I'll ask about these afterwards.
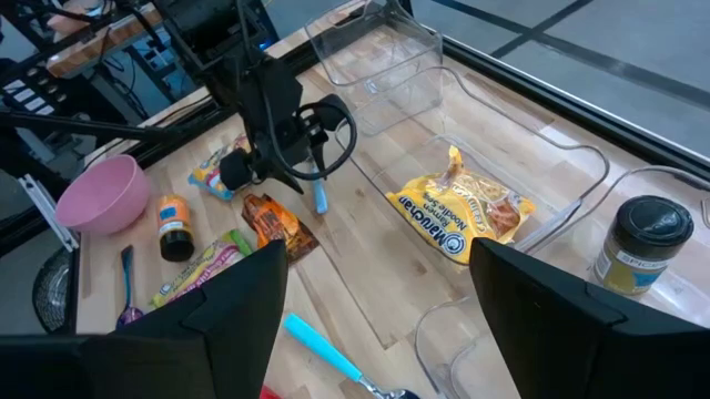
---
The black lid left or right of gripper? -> right
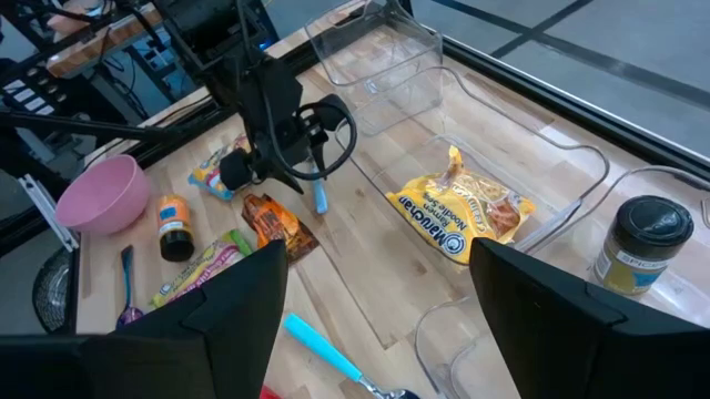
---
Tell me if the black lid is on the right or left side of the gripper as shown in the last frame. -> right
